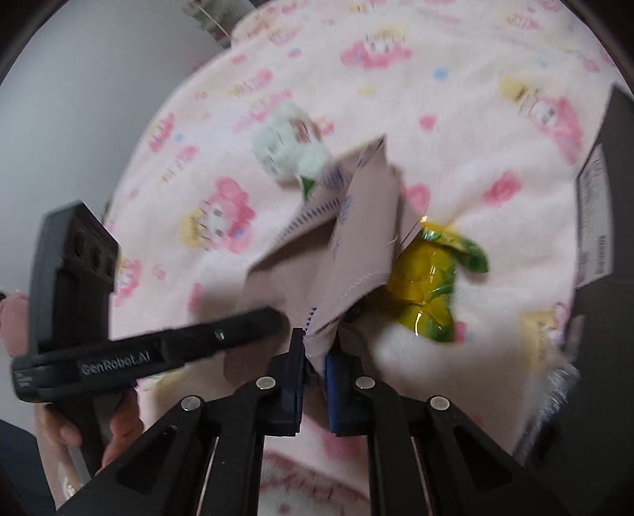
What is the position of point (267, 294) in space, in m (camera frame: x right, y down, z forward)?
(-0.031, 0.016, 0.162)

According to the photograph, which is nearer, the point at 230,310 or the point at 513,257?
the point at 513,257

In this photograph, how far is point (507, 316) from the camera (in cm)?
10.6

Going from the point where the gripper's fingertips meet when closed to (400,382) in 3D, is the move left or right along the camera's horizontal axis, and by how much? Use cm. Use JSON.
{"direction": "right", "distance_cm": 4.8}

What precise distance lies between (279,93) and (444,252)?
0.275m

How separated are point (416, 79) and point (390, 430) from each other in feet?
0.895

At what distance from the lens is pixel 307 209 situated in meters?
0.145

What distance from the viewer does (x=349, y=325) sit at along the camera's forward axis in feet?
0.487

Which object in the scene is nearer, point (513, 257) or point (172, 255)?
point (513, 257)

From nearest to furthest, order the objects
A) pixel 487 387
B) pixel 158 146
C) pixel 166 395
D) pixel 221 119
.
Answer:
pixel 487 387
pixel 166 395
pixel 221 119
pixel 158 146

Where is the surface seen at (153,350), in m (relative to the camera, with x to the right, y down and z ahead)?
(-0.070, 0.035, 0.087)

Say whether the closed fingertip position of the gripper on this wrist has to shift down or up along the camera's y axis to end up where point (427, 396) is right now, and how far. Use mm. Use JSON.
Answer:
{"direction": "down", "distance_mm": 32}

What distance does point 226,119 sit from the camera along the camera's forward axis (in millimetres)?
306

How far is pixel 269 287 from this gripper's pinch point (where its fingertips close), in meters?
0.052

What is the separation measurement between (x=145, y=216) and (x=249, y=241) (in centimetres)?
21.1

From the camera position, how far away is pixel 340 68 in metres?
0.216

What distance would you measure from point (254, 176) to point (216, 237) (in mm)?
73

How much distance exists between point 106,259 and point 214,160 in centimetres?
16.8

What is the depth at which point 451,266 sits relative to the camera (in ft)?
0.405

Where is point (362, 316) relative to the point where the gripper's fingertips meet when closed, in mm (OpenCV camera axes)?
(29, -9, 18)

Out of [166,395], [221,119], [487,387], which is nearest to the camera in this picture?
[487,387]

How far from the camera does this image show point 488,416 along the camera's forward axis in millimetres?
90

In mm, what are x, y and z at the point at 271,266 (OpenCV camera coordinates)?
(-28, -4, 163)

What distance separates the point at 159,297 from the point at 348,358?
10.10 inches

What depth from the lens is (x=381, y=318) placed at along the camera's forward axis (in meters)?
0.141

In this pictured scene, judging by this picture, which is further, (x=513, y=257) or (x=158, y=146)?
(x=158, y=146)

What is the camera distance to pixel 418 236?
13.0cm
